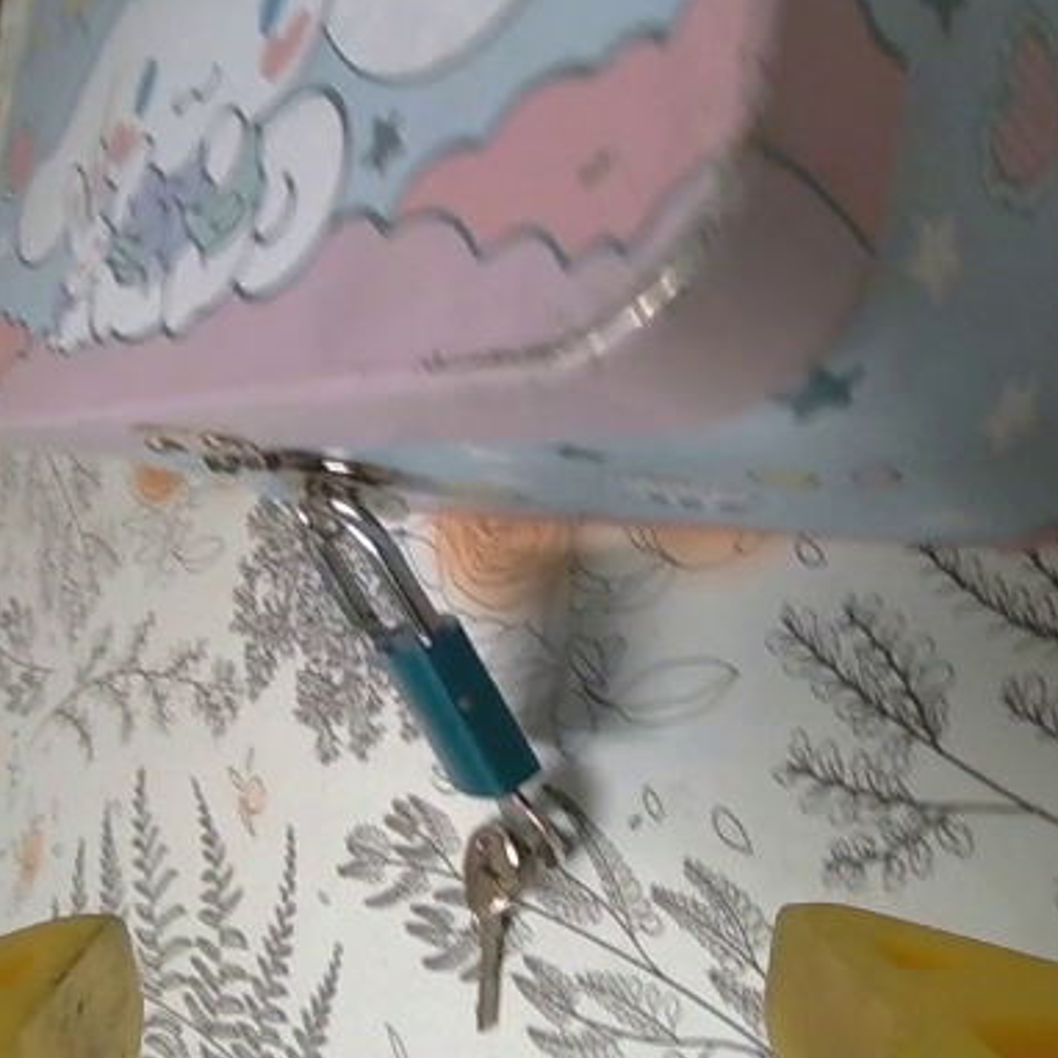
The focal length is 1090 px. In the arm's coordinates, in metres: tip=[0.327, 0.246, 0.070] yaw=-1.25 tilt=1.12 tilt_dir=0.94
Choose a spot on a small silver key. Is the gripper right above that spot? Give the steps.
Small silver key: at (494, 898)
Spot straight below the gripper: (816, 959)
Offset right in the image ≈ -0.054 m
Offset up in the image ≈ 0.011 m
Image right, in the arm's axes = (cos(yaw), sin(yaw)) = (cos(-1.25), sin(-1.25)) = (0.315, -0.949)
Image up, in the arm's axes = (-sin(yaw), cos(yaw)) = (0.949, 0.315)
Move = offset right × image right + offset up × image up = -0.054 × (0.315, -0.949) + 0.011 × (0.949, 0.315) = (-0.007, 0.055) m
Goal = tip + move = (0.327, 0.246) + (-0.007, 0.055) = (0.320, 0.301) m
Distance to move = √((-0.007)² + 0.055²) = 0.055 m
Lined up (within 0.02 m)? 0.055 ≥ 0.02, so no
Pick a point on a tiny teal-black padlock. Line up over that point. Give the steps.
Tiny teal-black padlock: at (461, 702)
Spot straight below the gripper: (816, 959)
Offset right in the image ≈ -0.031 m
Offset up in the image ≈ 0.033 m
Image right, in the arm's axes = (cos(yaw), sin(yaw)) = (cos(-1.25), sin(-1.25)) = (0.315, -0.949)
Image up, in the arm's axes = (-sin(yaw), cos(yaw)) = (0.949, 0.315)
Move = offset right × image right + offset up × image up = -0.031 × (0.315, -0.949) + 0.033 × (0.949, 0.315) = (0.022, 0.040) m
Goal = tip + move = (0.327, 0.246) + (0.022, 0.040) = (0.349, 0.286) m
Distance to move = √(0.022² + 0.040²) = 0.046 m
Lined up before moving (within 0.02 m)? 0.046 ≥ 0.02, so no
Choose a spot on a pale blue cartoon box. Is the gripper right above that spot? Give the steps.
Pale blue cartoon box: at (710, 189)
Spot straight below the gripper: (816, 959)
Offset right in the image ≈ 0.047 m, ignoring height (the point only appears left of the landing spot because of the viewpoint)
Offset up in the image ≈ 0.041 m
Image right, in the arm's axes = (cos(yaw), sin(yaw)) = (cos(-1.25), sin(-1.25)) = (0.315, -0.949)
Image up, in the arm's axes = (-sin(yaw), cos(yaw)) = (0.949, 0.315)
Move = offset right × image right + offset up × image up = 0.047 × (0.315, -0.949) + 0.041 × (0.949, 0.315) = (0.054, -0.032) m
Goal = tip + move = (0.327, 0.246) + (0.054, -0.032) = (0.381, 0.214) m
Distance to move = √(0.054² + (-0.032)²) = 0.063 m
Lined up (within 0.02 m)? 0.063 ≥ 0.02, so no
